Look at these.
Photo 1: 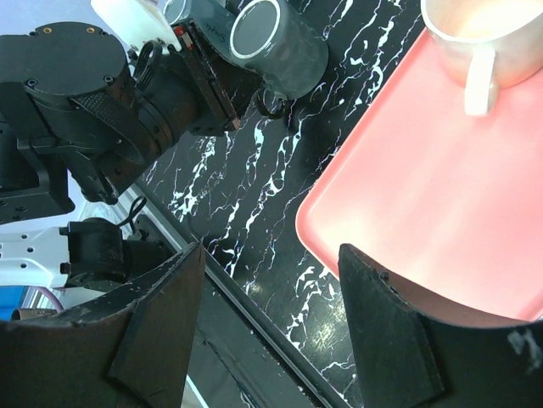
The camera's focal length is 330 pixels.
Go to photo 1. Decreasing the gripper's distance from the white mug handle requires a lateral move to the right.
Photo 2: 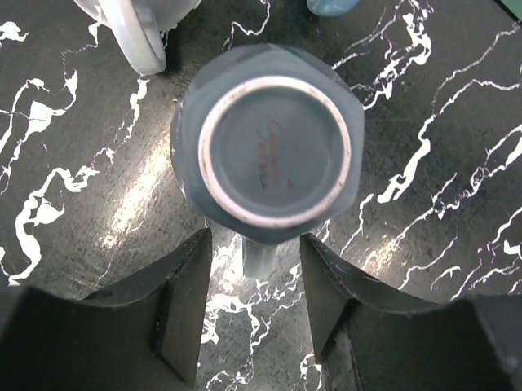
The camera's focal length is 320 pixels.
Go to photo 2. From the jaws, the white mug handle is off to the left as seen in the photo.
